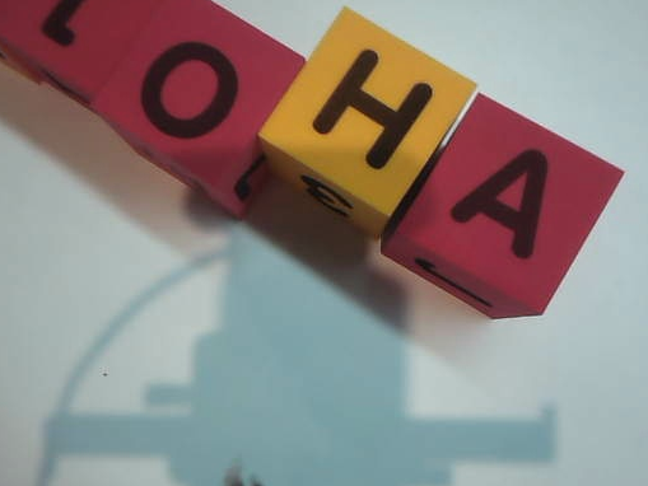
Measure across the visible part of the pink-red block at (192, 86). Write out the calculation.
Real size ≈ 4.9 cm
Opposite edges: (133, 47), (257, 129)
Size in pixels = sqrt((257 - 133)^2 + (129 - 47)^2) = 149 px
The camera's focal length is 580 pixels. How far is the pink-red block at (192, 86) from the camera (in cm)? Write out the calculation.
Depth = focal length * real size / size in pixels = 580 * 4.9 / 149 = 19.1 cm
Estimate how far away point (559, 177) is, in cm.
17.7
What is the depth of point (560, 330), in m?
0.220
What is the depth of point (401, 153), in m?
0.181
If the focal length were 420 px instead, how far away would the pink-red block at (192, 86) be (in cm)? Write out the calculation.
Depth = focal length * real size / size in pixels = 420 * 4.9 / 149 = 13.8 cm
